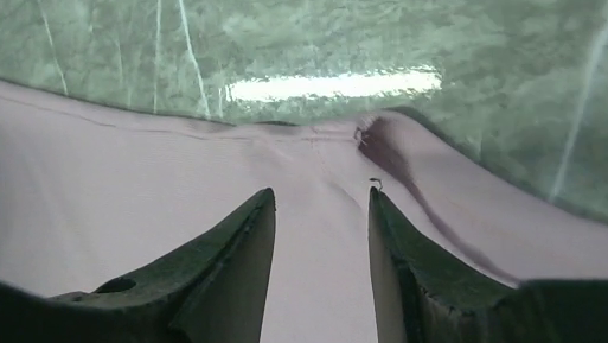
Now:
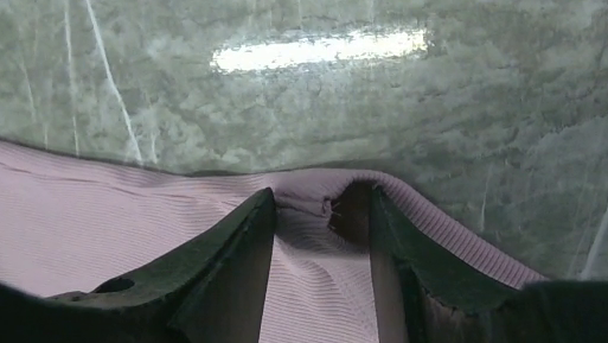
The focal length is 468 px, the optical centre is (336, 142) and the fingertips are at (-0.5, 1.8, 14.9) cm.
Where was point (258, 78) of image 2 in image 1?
[310, 46]
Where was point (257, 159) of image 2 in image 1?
[305, 110]
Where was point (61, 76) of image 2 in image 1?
[148, 49]
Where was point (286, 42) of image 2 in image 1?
[333, 18]
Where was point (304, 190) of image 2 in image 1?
[339, 128]
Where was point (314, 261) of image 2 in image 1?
[344, 190]
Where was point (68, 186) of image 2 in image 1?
[146, 136]
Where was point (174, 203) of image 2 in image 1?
[235, 144]
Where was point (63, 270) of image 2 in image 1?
[133, 209]
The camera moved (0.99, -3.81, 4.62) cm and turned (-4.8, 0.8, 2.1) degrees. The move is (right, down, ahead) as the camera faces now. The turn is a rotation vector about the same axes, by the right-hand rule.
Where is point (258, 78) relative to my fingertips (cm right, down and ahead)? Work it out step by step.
Same point in image 1: (310, 46)
Lens distortion: small
Corrected for the turn = (310, 46) rotated by (4.8, -0.8, -2.1) degrees = (299, 5)
Disparity in y = 5 - 78 = -73 px
Pixels from centre = 5 - 142 = -137 px
Depth = (focal length * move down - pixels from centre * move ahead) / disparity = (468 * (-3.81) - (-137) * 4.62) / (-73) = (-1783.08 - (-632.94)) / (-73) = -1150.14 / (-73) = 15.8 cm
Right of the camera = (x - centre x) * depth / focal length = (258 - 336) * 15.8 / 468 = -2.6 cm
Down from the camera = (y - centre y) * depth / focal length = (78 - 142) * 15.8 / 468 = -2.2 cm
Offset = (right, down, depth) - fingertips = (-2.6, -2.2, 15.8) - (-0.5, 1.8, 14.9) = (-2.1, -4.0, 0.9) cm
Would closing now pinch that exact spot? no
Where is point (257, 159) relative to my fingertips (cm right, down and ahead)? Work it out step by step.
Same point in image 1: (305, 110)
Lens distortion: small
Corrected for the turn = (305, 110) rotated by (4.8, -0.8, -2.1) degrees = (296, 72)
Disparity in y = 72 - 159 = -87 px
Pixels from centre = 72 - 142 = -70 px
Depth = (focal length * move down - pixels from centre * move ahead) / disparity = (468 * (-3.81) - (-70) * 4.62) / (-87) = (-1783.08 - (-323.4)) / (-87) = -1459.68 / (-87) = 16.8 cm
Right of the camera = (x - centre x) * depth / focal length = (257 - 336) * 16.8 / 468 = -2.8 cm
Down from the camera = (y - centre y) * depth / focal length = (159 - 142) * 16.8 / 468 = 0.6 cm
Offset = (right, down, depth) - fingertips = (-2.8, 0.6, 16.8) - (-0.5, 1.8, 14.9) = (-2.3, -1.2, 1.9) cm
Would closing now pinch that exact spot? no
